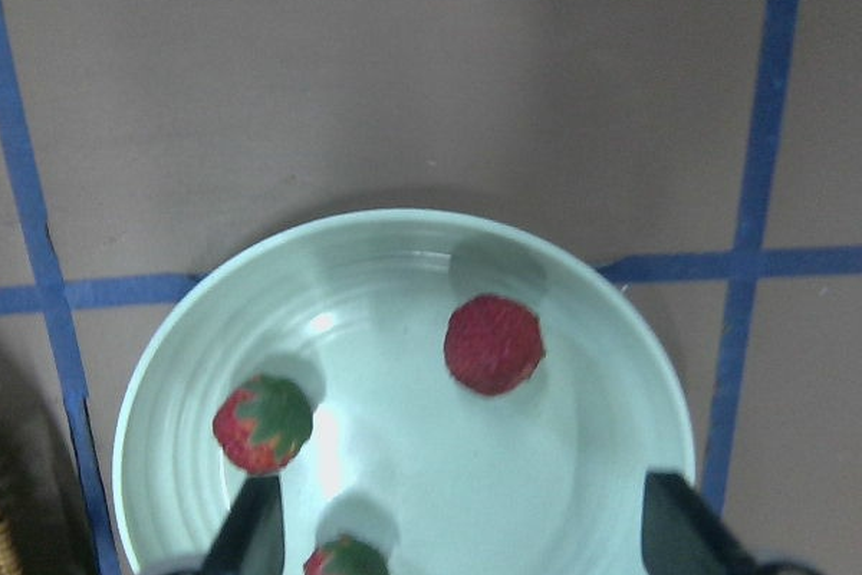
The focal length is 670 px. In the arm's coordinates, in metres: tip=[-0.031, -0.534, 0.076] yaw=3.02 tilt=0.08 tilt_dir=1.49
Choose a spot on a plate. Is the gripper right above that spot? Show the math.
Plate: pixel (499, 503)
Going straight down, the gripper lands at: (450, 379)
Gap right in the picture ~ 0.017 m
Gap up in the picture ~ -0.050 m
Picture right, in the arm's axes = (cos(yaw), sin(yaw)) = (cos(3.02), sin(3.02)) = (-0.993, 0.121)
Picture up, in the arm's axes = (-sin(yaw), cos(yaw)) = (-0.121, -0.993)
Move = gap right * picture right + gap up * picture up = 0.017 * (-0.993, 0.121) + (-0.050) * (-0.121, -0.993) = (-0.011, 0.052) m
New position = tip + move = (-0.031, -0.534) + (-0.011, 0.052) = (-0.042, -0.482) m
Length of the move = sqrt((-0.011)**2 + 0.052**2) = 0.053 m
Lined up (within 0.02 m)? 0.053 >= 0.02, so no
